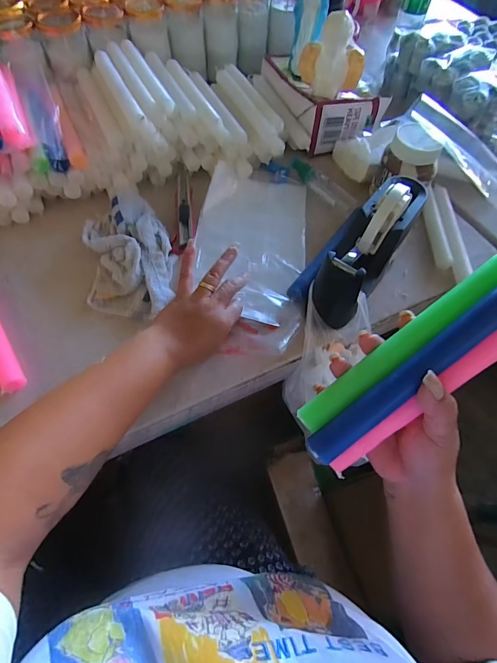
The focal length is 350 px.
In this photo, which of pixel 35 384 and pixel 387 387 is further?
pixel 35 384

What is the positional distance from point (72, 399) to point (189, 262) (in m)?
0.190

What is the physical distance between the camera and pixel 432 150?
0.475 metres

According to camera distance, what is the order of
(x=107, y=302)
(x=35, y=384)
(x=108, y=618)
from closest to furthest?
1. (x=108, y=618)
2. (x=35, y=384)
3. (x=107, y=302)

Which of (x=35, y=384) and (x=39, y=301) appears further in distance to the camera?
(x=39, y=301)

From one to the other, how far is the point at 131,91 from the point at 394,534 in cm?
62.2

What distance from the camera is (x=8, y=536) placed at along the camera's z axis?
0.751ft

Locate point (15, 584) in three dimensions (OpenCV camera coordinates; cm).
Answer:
(-15.8, 17.1, 24.0)

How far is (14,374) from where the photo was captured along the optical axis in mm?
385

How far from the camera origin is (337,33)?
0.552m

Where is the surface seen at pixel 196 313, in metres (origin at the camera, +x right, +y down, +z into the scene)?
(-0.055, -0.018, 0.371)

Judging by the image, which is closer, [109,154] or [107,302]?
[107,302]

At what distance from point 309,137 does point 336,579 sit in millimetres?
909

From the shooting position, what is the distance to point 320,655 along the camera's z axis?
0.634 ft

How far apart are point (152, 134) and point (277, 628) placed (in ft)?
1.820

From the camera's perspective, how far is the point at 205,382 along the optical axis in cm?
40.6

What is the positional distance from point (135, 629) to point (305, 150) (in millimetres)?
649

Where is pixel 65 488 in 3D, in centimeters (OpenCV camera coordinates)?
(-13.7, 11.7, 26.4)

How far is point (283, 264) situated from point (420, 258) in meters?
0.196

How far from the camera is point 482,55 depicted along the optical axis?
625 mm

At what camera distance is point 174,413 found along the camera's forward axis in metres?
0.388

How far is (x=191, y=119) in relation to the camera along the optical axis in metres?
0.526

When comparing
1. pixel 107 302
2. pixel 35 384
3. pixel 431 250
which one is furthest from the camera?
pixel 431 250
